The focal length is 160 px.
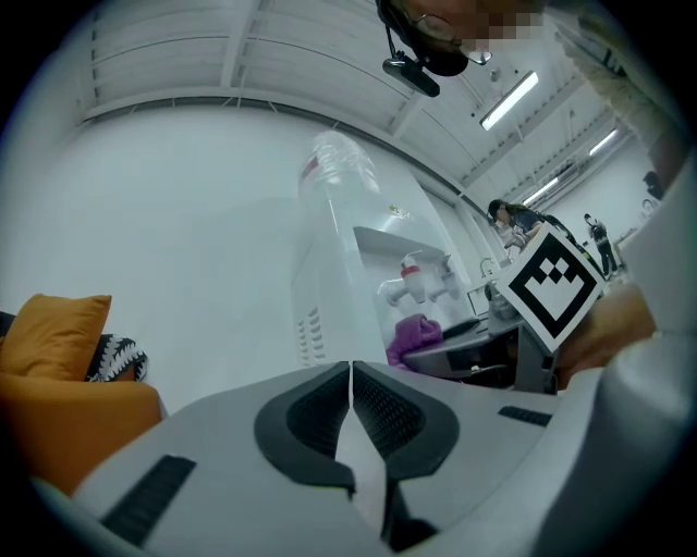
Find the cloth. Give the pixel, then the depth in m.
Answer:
[412, 338], 0.166 m

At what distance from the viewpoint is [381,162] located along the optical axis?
145.2 cm

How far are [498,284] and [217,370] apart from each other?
1.386 m

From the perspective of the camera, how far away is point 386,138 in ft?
5.331

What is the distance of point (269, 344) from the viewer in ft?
1.364

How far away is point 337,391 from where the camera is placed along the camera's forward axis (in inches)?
3.50

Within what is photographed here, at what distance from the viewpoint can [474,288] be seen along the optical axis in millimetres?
963

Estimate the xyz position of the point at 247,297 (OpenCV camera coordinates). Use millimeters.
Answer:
(-298, 55, 444)

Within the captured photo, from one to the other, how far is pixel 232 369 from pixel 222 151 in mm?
1097

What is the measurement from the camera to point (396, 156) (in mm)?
1841

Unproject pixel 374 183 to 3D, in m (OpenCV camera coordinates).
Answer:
(0.073, -0.268, 0.417)

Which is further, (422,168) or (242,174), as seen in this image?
(422,168)

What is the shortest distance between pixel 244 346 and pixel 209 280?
228mm

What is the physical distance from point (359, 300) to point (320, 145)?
0.565 metres

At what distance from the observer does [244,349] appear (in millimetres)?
381

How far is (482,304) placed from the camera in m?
0.927

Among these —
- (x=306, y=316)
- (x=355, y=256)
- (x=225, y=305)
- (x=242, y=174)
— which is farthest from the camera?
(x=242, y=174)

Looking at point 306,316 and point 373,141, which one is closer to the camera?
point 306,316
